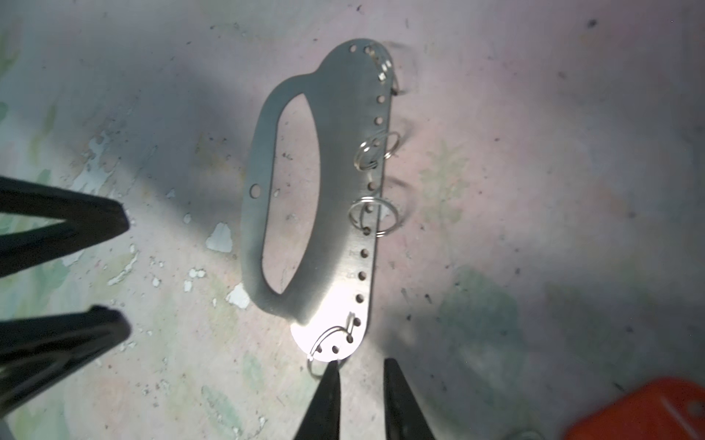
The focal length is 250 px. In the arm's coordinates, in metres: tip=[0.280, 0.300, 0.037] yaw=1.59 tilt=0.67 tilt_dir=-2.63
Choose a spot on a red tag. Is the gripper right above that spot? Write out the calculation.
Red tag: pixel (641, 411)
Where the gripper would land: (373, 351)
Gap right in the image ≈ 0.094 m
Gap up in the image ≈ -0.009 m
Image right, in the arm's axes = (cos(yaw), sin(yaw)) = (cos(1.59), sin(1.59)) = (-0.019, 1.000)
Image up, in the arm's axes = (-sin(yaw), cos(yaw)) = (-1.000, -0.019)
Move = gap right * image right + gap up * image up = 0.094 * (-0.019, 1.000) + (-0.009) * (-1.000, -0.019) = (0.007, 0.094) m
New position = tip + move = (0.280, 0.300) + (0.007, 0.094) = (0.287, 0.394) m
Length of the move = sqrt(0.007^2 + 0.094^2) = 0.094 m
Lined up (within 0.02 m)? 0.094 >= 0.02, so no
